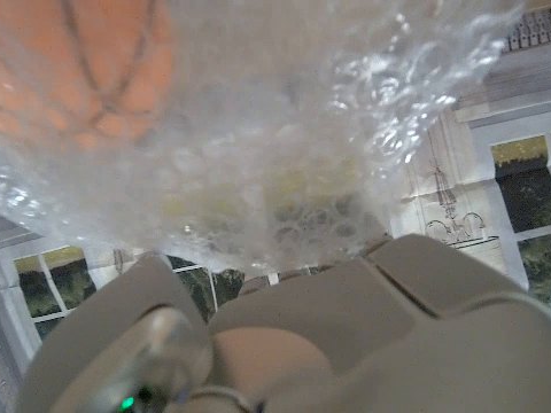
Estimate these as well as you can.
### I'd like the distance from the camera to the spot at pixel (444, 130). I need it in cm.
about 41.1 cm

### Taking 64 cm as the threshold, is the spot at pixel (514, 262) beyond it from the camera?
no

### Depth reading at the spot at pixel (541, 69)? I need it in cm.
about 42.3 cm

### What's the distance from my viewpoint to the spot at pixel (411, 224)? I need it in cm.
about 39.4 cm

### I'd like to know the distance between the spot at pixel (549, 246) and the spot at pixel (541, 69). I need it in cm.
about 24.5 cm

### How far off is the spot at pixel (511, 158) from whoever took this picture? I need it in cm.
about 41.0 cm

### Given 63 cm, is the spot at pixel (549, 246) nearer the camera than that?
yes

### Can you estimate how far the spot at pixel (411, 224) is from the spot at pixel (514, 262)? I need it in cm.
about 15.1 cm

